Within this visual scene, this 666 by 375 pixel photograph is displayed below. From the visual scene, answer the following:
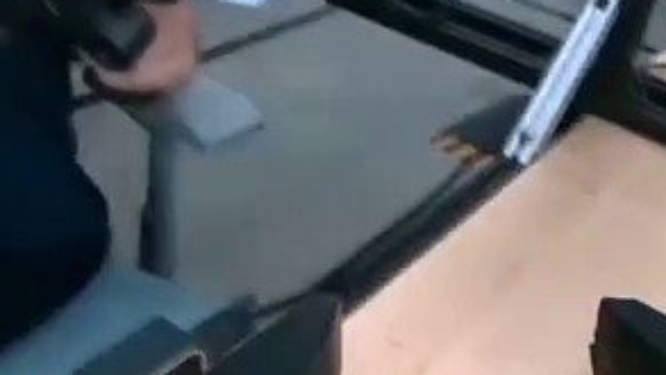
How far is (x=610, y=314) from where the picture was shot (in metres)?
0.095

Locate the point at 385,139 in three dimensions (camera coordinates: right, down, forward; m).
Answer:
(0.040, -0.035, 0.548)

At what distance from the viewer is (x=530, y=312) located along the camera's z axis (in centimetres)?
39.4

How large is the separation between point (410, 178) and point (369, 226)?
0.060 m

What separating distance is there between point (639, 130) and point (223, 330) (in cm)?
38.7

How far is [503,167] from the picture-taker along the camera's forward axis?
20.06 inches

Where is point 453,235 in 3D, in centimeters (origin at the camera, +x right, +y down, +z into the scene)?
(7.4, 2.9, 44.4)

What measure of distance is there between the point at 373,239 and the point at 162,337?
173 mm

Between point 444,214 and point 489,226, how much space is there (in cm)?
2.9

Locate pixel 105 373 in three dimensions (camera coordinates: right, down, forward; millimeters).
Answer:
(-83, 69, 281)

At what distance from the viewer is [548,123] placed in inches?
20.49

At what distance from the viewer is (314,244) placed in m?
0.443

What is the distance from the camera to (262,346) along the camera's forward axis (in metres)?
0.086

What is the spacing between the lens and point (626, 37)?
533 millimetres

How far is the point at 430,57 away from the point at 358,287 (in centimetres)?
31.0

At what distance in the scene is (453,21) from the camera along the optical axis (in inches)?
26.17

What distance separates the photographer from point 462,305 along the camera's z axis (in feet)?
1.301
